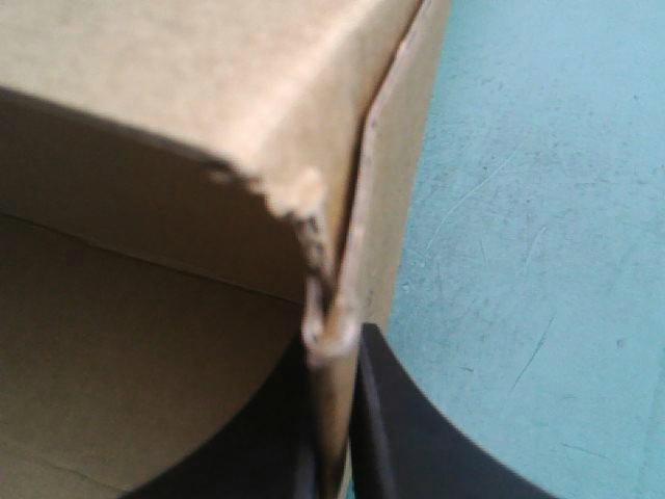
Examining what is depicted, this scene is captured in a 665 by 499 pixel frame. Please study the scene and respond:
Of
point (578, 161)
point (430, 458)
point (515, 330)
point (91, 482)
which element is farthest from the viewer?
point (578, 161)

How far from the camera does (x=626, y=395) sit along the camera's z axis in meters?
0.232

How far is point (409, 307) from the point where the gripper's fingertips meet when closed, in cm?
13.9

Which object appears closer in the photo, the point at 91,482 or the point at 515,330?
the point at 91,482

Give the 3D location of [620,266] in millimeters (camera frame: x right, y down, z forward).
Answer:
(149, 21, 267)

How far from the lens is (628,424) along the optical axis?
22.5cm

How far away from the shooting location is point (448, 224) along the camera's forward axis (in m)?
0.283

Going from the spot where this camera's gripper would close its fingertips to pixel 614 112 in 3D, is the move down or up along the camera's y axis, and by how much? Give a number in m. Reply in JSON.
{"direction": "up", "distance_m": 0.103}

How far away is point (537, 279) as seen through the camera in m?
0.264

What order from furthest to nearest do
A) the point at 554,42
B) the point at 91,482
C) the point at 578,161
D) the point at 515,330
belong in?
1. the point at 554,42
2. the point at 578,161
3. the point at 515,330
4. the point at 91,482

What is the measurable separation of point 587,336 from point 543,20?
0.241m

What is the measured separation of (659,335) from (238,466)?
0.811ft

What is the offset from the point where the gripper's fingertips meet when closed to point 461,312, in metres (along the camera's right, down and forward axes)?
(0.063, 0.010, 0.132)

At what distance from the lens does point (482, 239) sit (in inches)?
10.90

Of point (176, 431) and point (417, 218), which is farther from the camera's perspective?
point (417, 218)

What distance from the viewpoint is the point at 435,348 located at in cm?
24.4

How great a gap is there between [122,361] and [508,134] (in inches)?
9.79

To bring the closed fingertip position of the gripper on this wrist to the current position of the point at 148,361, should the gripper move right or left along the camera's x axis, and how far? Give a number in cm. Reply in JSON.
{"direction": "left", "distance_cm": 8.3}

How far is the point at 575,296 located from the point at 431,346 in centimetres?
7.9

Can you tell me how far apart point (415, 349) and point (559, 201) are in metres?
0.123

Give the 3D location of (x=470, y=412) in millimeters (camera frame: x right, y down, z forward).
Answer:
(62, 82, 228)

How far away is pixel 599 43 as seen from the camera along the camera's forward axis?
0.360 m

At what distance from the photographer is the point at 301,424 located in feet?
0.254

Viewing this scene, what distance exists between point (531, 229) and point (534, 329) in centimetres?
5.8

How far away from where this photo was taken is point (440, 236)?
10.95 inches

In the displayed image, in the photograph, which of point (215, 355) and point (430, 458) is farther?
point (215, 355)

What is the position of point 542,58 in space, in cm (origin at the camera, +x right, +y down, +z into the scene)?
(14.5, -11.5, 35.3)
